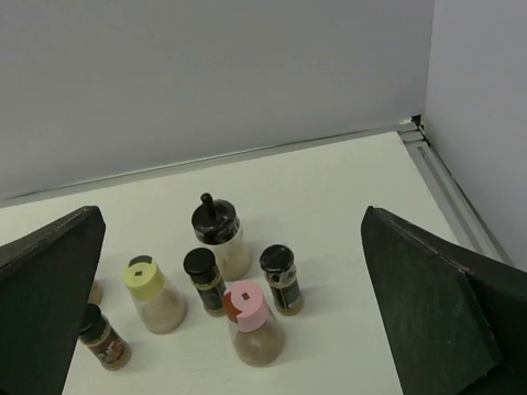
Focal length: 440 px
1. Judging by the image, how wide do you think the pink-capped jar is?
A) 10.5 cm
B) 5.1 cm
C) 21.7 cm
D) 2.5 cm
B)
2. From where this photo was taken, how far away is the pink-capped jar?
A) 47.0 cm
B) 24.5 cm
A)
